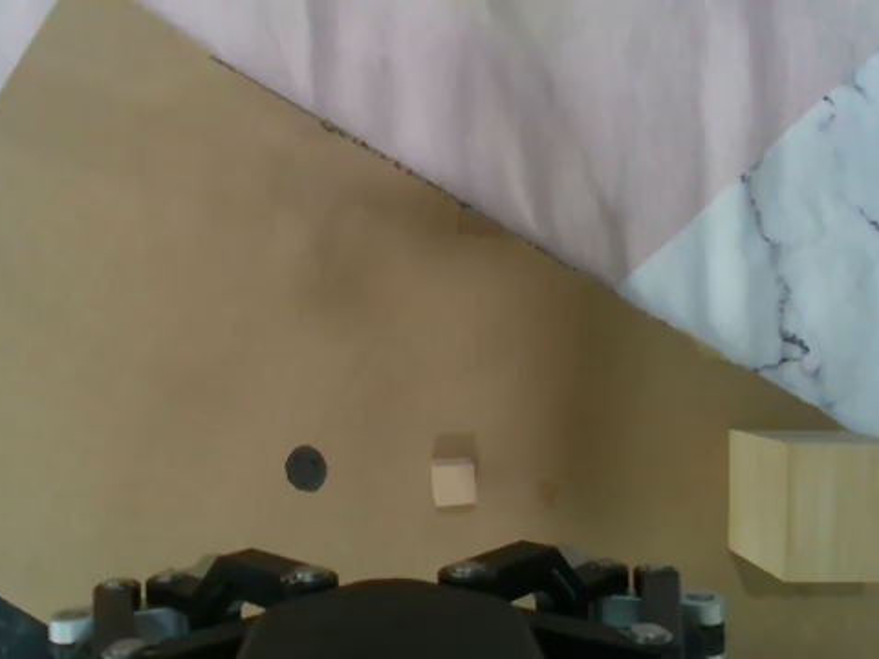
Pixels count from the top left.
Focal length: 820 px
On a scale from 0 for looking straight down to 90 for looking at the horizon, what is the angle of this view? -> 4°.
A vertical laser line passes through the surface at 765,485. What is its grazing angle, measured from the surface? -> 2°.
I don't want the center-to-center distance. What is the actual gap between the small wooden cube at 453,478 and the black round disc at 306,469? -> 54 millimetres.
